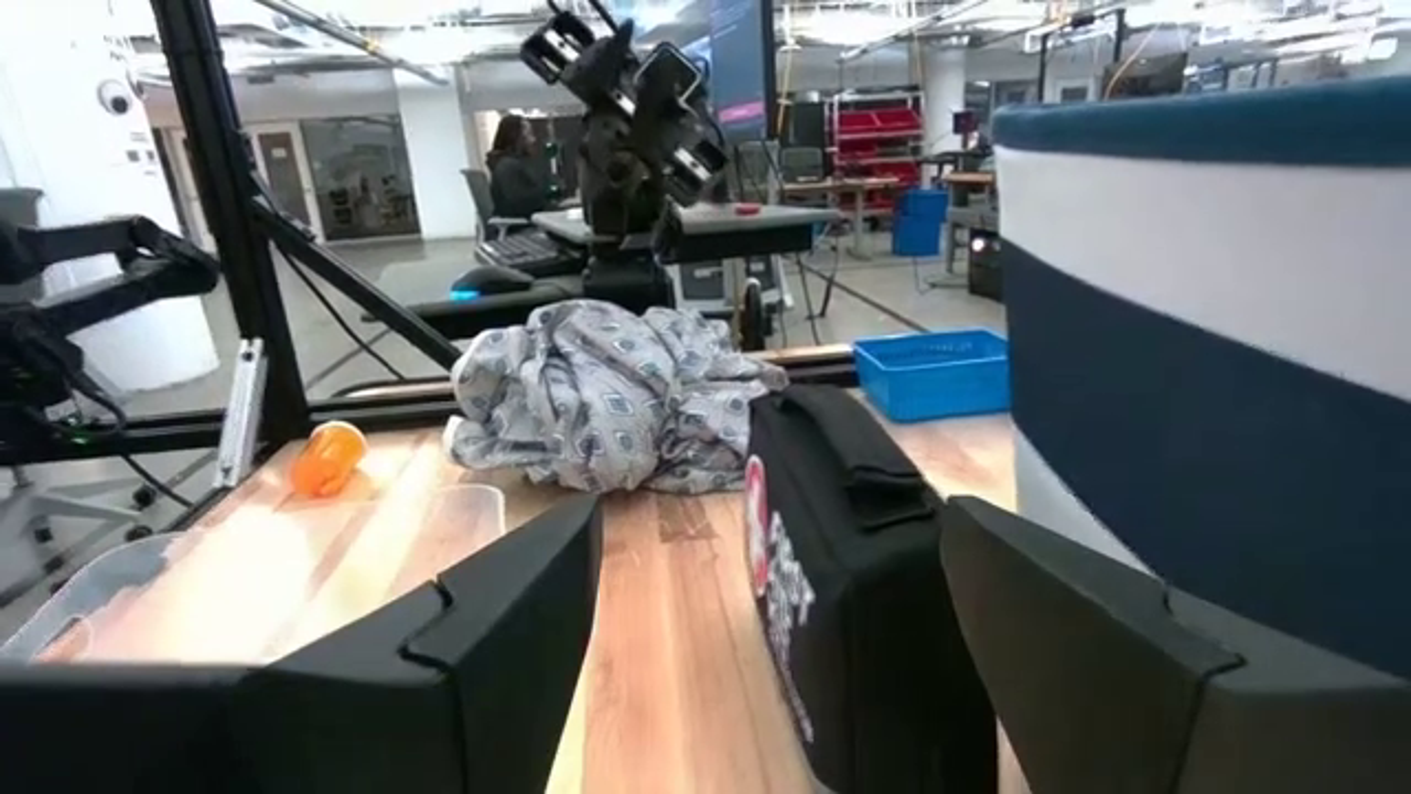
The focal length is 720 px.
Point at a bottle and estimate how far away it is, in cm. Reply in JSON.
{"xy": [325, 464], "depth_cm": 59.7}
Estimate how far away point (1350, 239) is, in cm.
10.1
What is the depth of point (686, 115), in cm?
56.8
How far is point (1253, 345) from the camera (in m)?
0.13
